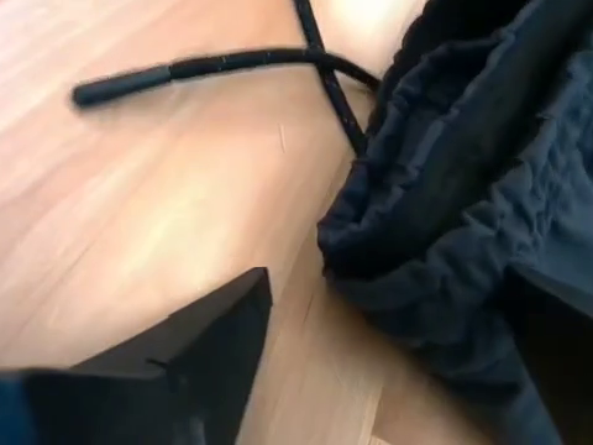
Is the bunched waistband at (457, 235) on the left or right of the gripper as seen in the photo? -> Right.
